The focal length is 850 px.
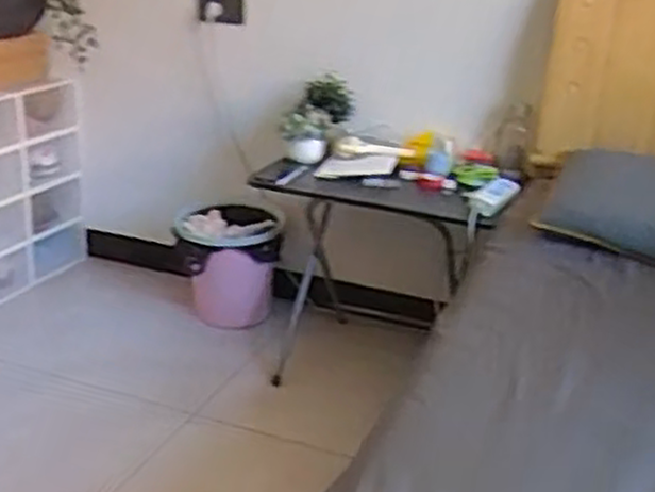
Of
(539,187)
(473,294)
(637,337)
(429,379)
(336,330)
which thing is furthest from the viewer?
(336,330)

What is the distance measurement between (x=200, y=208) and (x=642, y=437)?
131.4 cm

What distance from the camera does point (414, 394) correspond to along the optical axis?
1.038 metres

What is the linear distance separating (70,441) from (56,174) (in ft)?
2.521

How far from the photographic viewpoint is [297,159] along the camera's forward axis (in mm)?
1808

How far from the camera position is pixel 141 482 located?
65.93 inches

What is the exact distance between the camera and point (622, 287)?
129.4cm

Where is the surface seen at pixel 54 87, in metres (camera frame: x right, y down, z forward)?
(-0.679, -0.394, 2.148)

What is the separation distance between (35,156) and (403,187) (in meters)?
1.008

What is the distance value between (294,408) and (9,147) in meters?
0.945

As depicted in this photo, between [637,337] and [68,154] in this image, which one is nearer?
[637,337]

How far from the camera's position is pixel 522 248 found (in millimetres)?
1394

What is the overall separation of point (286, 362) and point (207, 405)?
0.625 feet

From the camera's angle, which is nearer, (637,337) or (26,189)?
(637,337)

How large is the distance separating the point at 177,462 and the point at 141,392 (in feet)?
0.663

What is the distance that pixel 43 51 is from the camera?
2111 millimetres

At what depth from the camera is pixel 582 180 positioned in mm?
1385

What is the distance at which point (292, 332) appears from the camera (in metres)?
1.999

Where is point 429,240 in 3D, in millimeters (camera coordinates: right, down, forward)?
(205, -12, 1711)

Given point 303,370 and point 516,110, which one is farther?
point 303,370

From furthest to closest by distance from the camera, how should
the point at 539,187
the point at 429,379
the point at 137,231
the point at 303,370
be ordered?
1. the point at 137,231
2. the point at 303,370
3. the point at 539,187
4. the point at 429,379

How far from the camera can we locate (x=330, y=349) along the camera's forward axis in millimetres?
1930

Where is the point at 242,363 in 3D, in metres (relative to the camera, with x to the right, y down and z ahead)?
(-0.187, 0.260, 1.891)
